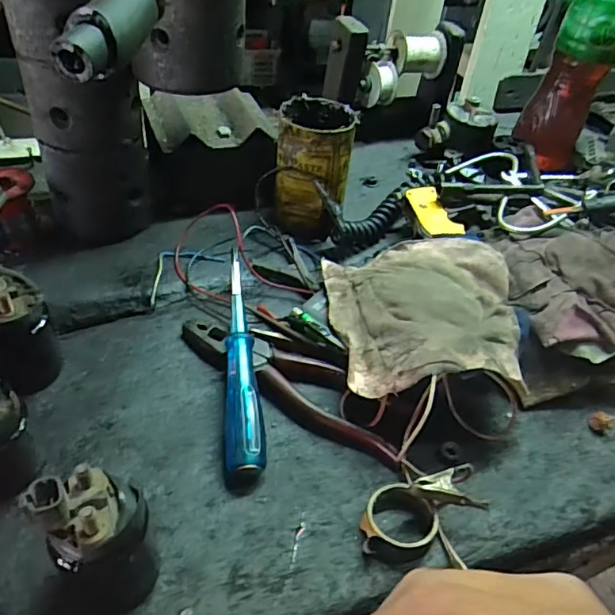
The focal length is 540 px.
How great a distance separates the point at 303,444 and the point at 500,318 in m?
0.181

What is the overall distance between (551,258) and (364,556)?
298 millimetres

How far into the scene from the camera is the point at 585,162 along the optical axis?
68.8cm

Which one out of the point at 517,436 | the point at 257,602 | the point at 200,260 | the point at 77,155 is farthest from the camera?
the point at 200,260

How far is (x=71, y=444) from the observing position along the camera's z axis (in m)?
0.368

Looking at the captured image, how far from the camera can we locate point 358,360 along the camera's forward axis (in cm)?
40.5

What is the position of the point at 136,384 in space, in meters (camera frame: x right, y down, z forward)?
(-0.131, 0.059, 0.412)

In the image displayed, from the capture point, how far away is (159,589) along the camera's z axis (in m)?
0.305

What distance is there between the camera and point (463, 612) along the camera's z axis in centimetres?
17.7

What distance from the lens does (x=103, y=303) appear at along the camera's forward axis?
0.465m

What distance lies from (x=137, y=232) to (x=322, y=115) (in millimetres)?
219

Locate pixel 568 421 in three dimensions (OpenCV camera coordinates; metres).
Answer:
(0.203, 0.088, 0.417)

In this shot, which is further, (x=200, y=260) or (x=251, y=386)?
(x=200, y=260)

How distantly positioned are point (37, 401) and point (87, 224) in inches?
7.08

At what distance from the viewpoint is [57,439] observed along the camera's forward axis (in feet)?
1.209

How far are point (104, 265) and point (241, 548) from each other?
293mm

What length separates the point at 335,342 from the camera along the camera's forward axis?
41.5 cm

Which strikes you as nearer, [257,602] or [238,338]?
[257,602]

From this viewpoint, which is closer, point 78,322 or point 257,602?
point 257,602

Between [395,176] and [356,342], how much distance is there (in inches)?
12.66

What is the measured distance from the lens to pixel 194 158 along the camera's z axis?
0.521 metres

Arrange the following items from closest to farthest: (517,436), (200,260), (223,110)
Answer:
1. (517,436)
2. (200,260)
3. (223,110)

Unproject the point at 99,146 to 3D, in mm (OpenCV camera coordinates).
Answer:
(-176, -137, 454)
